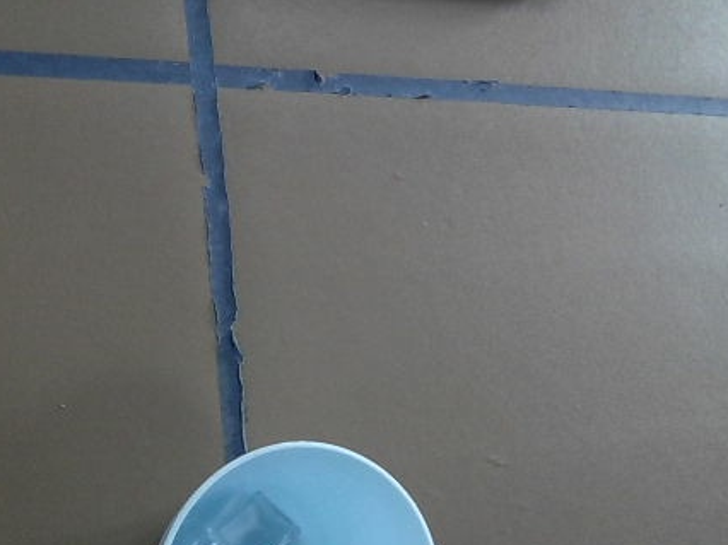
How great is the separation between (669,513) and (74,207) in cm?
28.0

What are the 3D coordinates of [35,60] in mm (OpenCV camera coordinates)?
(-122, -79, 298)

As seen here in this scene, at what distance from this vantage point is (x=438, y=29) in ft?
1.221

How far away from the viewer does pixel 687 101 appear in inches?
16.55

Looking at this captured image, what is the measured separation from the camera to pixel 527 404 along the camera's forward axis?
1.106 feet

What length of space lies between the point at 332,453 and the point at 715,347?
245 millimetres

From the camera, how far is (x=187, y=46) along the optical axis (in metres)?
0.323

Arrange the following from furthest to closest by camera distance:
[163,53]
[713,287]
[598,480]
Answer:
[713,287] → [598,480] → [163,53]

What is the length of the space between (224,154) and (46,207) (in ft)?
0.232

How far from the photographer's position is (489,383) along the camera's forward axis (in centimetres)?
33.3

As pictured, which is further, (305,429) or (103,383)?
(305,429)

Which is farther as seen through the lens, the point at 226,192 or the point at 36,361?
the point at 226,192

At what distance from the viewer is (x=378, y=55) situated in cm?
35.6

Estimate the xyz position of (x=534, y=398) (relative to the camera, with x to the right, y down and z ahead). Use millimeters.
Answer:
(73, 54, 339)

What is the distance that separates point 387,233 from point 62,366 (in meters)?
0.139

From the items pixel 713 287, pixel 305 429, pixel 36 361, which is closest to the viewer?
pixel 36 361

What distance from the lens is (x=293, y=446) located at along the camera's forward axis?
20.8cm

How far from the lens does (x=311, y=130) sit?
33.3cm

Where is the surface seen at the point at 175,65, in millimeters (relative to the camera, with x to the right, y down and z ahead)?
(-75, -82, 319)

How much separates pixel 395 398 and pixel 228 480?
11.7cm

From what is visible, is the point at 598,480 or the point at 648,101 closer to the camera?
the point at 598,480

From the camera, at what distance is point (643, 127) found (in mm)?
404
